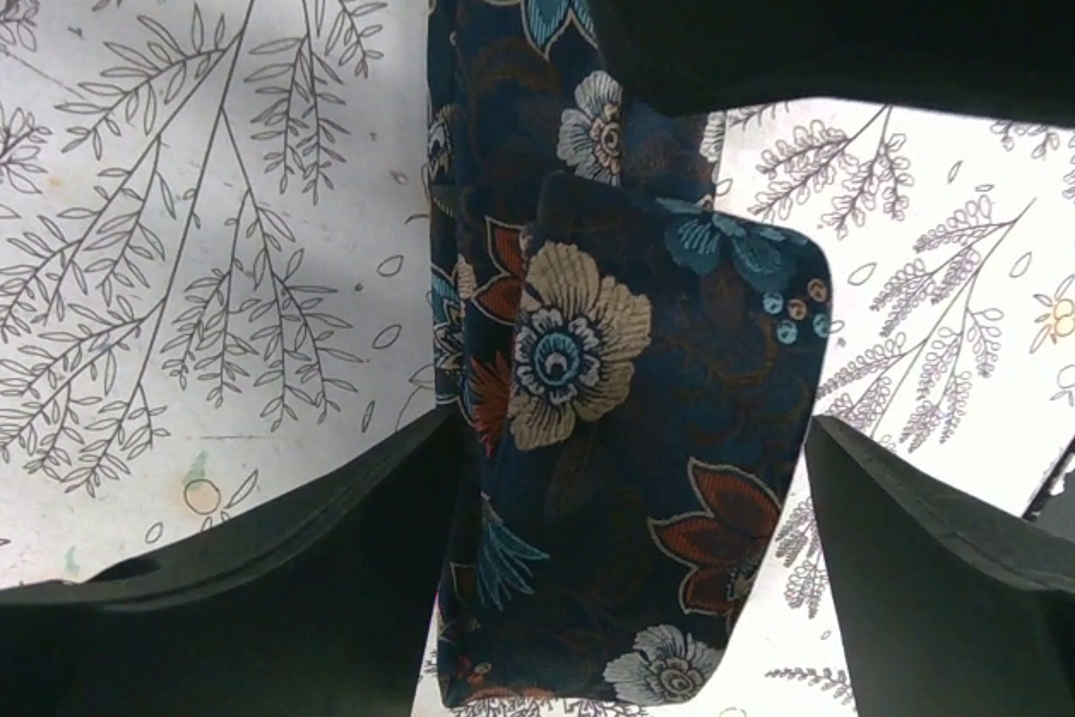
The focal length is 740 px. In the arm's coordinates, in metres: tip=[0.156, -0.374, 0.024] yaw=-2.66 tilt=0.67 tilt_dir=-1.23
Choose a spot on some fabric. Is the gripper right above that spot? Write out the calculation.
Fabric: at (630, 307)
Going straight down, the gripper lands at: (636, 425)
Gap right in the picture ≈ -0.005 m
Gap up in the picture ≈ 0.033 m
Picture right, in the arm's axes = (cos(yaw), sin(yaw)) = (cos(-2.66), sin(-2.66)) = (-0.886, -0.463)
Picture up, in the arm's axes = (-sin(yaw), cos(yaw)) = (0.463, -0.886)
Move = gap right · picture right + gap up · picture up = -0.005 · (-0.886, -0.463) + 0.033 · (0.463, -0.886) = (0.020, -0.027) m
Target = tip + move = (0.156, -0.374) + (0.020, -0.027) = (0.176, -0.401) m
Distance to move = √(0.020² + (-0.027)²) = 0.034 m
Lined up (within 0.02 m)? 0.034 ≥ 0.02, so no
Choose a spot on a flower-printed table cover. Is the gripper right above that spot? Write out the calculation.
Flower-printed table cover: at (172, 93)
Going straight down, the gripper lands at: (636, 425)
Gap right in the picture ≈ -0.090 m
Gap up in the picture ≈ 0.065 m
Picture right, in the arm's axes = (cos(yaw), sin(yaw)) = (cos(-2.66), sin(-2.66)) = (-0.886, -0.463)
Picture up, in the arm's axes = (-sin(yaw), cos(yaw)) = (0.463, -0.886)
Move = gap right · picture right + gap up · picture up = -0.090 · (-0.886, -0.463) + 0.065 · (0.463, -0.886) = (0.110, -0.016) m
Target = tip + move = (0.156, -0.374) + (0.110, -0.016) = (0.266, -0.390) m
Distance to move = √(0.110² + (-0.016)²) = 0.111 m
Lined up (within 0.02 m)? 0.111 ≥ 0.02, so no
